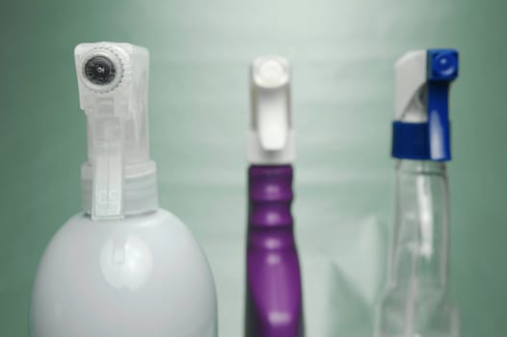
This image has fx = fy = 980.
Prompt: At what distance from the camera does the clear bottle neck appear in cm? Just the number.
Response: 58.2

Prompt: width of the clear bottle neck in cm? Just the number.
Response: 3.2

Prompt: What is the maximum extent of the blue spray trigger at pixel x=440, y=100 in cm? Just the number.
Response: 6.1

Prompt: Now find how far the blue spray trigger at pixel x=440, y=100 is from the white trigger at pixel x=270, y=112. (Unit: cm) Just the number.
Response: 9.5

